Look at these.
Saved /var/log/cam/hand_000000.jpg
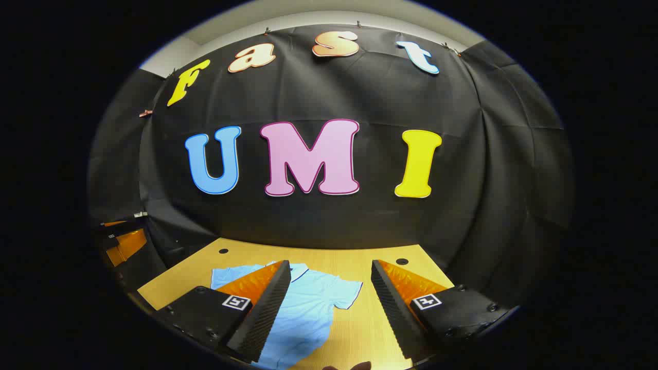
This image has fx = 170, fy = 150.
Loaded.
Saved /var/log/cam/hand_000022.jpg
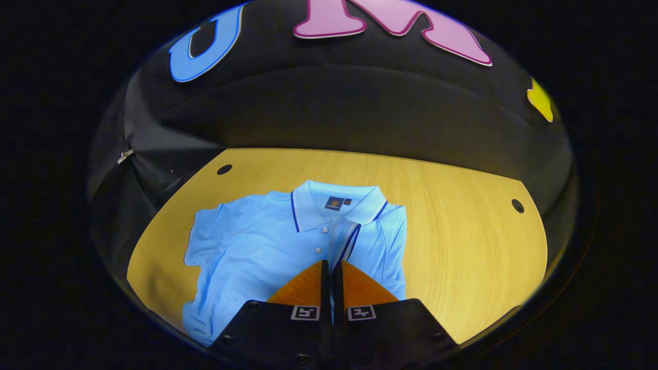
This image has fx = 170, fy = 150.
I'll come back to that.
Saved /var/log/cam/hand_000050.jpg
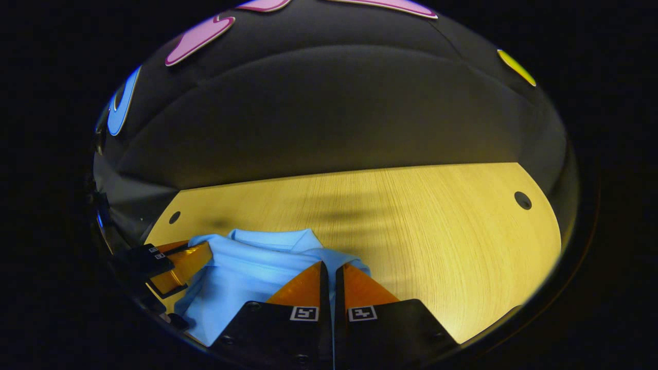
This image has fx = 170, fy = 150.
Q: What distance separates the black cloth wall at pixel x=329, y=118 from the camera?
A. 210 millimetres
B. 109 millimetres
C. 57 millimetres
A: A
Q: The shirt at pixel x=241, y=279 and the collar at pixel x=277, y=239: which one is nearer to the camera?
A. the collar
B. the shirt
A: B
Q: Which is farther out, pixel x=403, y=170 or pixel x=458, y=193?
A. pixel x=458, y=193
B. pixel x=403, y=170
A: B
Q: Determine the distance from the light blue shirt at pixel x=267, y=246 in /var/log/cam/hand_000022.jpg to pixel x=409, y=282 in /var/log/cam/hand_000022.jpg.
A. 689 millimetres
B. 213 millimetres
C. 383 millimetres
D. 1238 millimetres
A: B
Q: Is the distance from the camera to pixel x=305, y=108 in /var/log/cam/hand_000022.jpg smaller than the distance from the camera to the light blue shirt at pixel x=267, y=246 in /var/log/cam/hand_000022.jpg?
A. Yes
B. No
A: B
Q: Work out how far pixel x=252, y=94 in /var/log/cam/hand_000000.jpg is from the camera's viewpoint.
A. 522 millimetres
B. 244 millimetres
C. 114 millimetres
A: A
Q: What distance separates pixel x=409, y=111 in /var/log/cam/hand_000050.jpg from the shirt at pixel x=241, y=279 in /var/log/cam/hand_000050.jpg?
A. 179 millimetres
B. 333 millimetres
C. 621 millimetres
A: B
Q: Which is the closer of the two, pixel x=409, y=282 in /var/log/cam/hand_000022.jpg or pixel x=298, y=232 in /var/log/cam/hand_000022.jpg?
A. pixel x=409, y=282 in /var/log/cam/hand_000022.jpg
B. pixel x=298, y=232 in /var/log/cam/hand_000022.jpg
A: A
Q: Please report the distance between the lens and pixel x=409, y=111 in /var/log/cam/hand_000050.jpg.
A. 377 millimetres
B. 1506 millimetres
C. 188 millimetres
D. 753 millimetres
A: C
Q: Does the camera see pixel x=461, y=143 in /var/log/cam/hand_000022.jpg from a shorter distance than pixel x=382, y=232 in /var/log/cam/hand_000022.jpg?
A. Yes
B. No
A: B
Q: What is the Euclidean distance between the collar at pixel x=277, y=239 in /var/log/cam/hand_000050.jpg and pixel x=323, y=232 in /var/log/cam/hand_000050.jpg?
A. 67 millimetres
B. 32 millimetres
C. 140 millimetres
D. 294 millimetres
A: A
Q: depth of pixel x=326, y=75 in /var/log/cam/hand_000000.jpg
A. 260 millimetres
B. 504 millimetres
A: B
